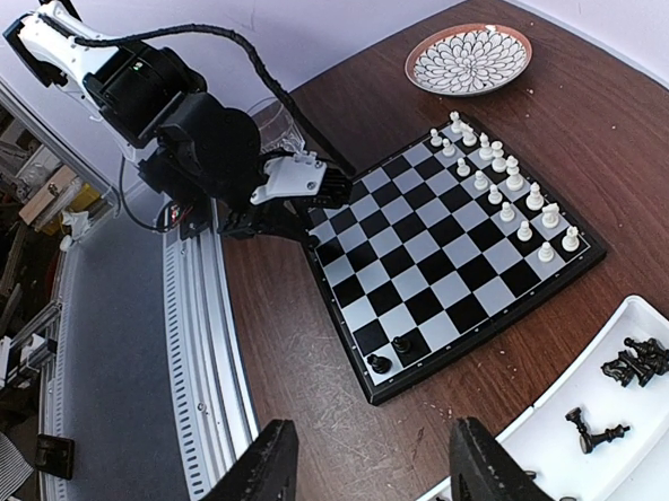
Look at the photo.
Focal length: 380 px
[INFO] TCP aim correction toward the white tray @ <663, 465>: Right 253mm, down 183mm
[INFO] camera depth of the white tray: 218mm
[INFO] distance, fingertips to the board @ <418, 262>: 322mm
[INFO] lateral move to align with the pawn @ <480, 181>: Right 129mm
[INFO] camera depth of the pawn @ <480, 181>: 430mm
